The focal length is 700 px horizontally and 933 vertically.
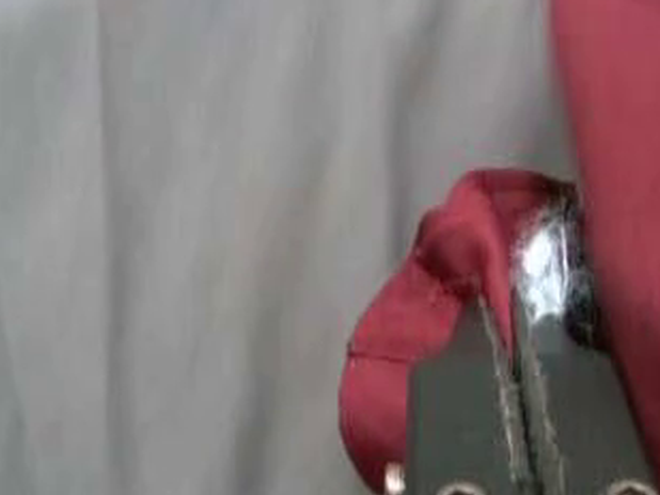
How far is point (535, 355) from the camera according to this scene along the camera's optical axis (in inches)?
4.52

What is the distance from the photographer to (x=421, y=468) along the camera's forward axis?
3.81 inches

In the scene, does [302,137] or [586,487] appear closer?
[586,487]

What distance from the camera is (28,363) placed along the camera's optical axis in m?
0.187

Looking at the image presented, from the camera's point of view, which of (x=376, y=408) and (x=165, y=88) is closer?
(x=376, y=408)

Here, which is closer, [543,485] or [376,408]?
[543,485]

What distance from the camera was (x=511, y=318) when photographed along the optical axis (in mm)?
128

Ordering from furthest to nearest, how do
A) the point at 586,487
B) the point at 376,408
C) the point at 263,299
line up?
the point at 263,299
the point at 376,408
the point at 586,487

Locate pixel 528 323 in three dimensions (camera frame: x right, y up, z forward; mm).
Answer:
(37, -10, 124)

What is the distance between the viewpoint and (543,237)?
14.1 cm

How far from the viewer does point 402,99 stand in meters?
0.238

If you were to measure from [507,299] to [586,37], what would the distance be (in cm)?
6.3

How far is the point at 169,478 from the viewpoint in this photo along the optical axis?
17.7 cm

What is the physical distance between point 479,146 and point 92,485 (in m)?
0.142

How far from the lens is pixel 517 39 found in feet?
0.859

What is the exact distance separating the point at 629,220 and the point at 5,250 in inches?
6.30

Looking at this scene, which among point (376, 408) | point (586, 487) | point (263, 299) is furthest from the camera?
point (263, 299)

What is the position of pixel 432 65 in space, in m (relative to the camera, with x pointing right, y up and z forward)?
(0.037, 0.048, 0.248)

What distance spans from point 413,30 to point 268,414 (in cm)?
12.3

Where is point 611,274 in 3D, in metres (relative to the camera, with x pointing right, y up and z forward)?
(0.059, -0.004, 0.138)

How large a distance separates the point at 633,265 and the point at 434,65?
0.124 metres

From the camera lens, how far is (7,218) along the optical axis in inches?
7.99

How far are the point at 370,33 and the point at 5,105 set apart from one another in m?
0.115
